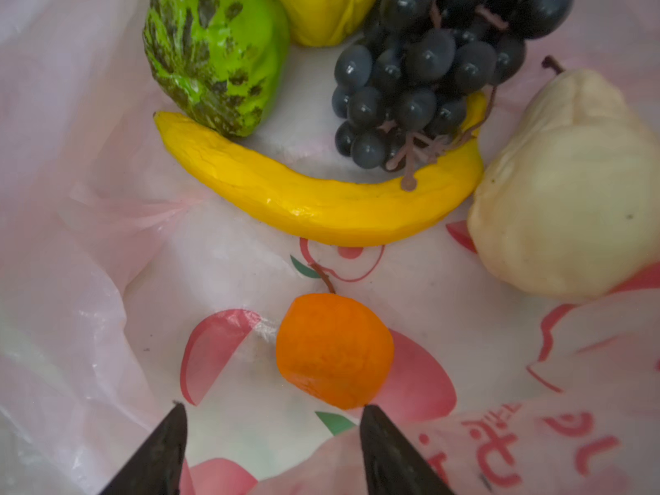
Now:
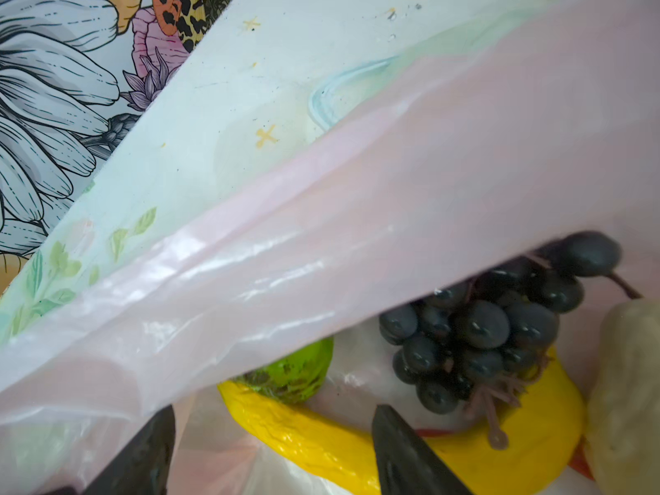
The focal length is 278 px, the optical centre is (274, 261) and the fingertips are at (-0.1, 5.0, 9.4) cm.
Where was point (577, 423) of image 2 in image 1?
[472, 183]
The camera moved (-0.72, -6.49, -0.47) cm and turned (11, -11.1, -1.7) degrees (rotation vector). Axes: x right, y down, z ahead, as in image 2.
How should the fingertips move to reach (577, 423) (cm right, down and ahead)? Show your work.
Match in image 1: (472, 183)
Lens distortion: small, but non-square pixels can throw off triangulation
Depth ≈ 12.0 cm
Right of the camera ≈ 13.2 cm
Down from the camera ≈ 6.5 cm
Offset = (right, down, depth) - fingertips = (13.2, 6.5, 12.0) - (-0.1, 5.0, 9.4) = (13.3, 1.5, 2.6) cm
Is that point where the fingertips would close? no
